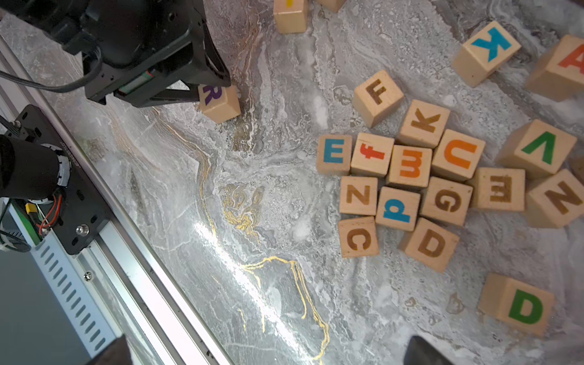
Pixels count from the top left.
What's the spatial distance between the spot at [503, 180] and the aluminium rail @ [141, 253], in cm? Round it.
34

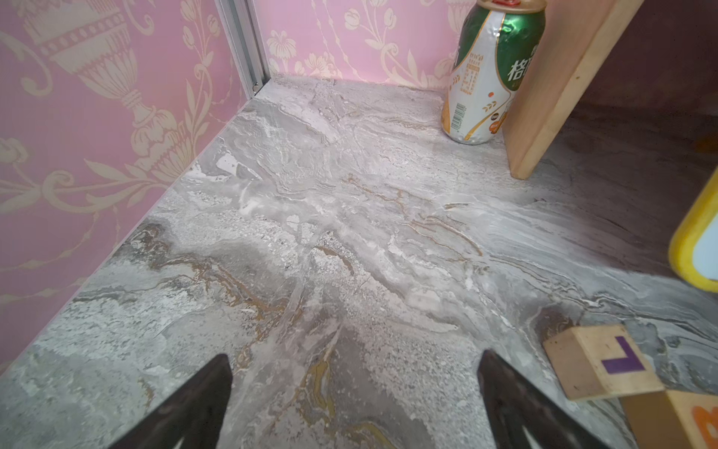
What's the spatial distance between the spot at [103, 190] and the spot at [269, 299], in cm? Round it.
22

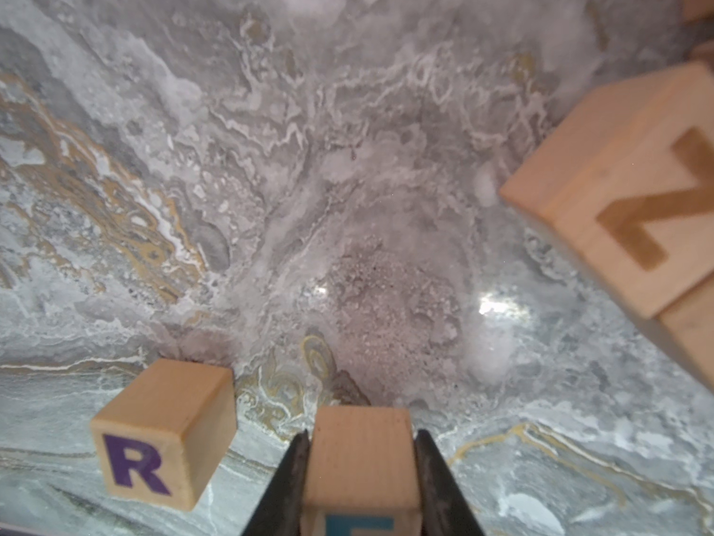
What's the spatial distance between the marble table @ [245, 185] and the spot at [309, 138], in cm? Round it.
2

